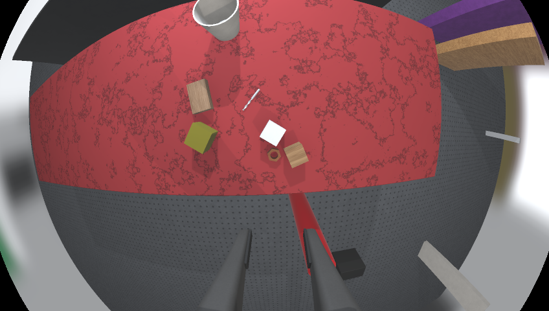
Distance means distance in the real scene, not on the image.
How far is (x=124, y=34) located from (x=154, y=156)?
1.244ft

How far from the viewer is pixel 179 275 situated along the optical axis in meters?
1.535

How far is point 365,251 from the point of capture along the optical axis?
1.526 meters

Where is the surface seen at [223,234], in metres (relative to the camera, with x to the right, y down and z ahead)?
(-0.440, 0.678, 1.404)

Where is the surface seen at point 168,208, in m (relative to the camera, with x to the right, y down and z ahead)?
(-0.924, 0.464, 1.337)

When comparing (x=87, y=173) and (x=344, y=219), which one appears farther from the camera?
(x=344, y=219)

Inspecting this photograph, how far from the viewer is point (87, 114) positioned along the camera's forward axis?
0.346 metres

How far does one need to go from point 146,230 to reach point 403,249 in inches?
112.57

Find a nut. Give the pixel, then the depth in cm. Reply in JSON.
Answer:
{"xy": [276, 157], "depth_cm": 38.8}

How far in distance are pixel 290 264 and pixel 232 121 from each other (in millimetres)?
1598

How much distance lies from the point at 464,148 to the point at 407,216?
1.188 meters

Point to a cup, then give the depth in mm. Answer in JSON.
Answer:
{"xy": [217, 15], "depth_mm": 295}

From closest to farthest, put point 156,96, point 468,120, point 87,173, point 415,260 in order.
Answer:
point 156,96
point 87,173
point 468,120
point 415,260

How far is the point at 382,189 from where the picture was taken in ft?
4.492

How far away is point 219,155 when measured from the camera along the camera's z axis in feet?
1.293

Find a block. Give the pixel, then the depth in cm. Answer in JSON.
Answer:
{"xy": [272, 133], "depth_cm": 35.0}

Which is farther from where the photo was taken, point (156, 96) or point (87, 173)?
point (87, 173)

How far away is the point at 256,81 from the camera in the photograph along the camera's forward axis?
36.1 centimetres

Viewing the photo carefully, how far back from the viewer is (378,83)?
0.368 metres

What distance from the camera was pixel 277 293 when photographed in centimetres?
161.7
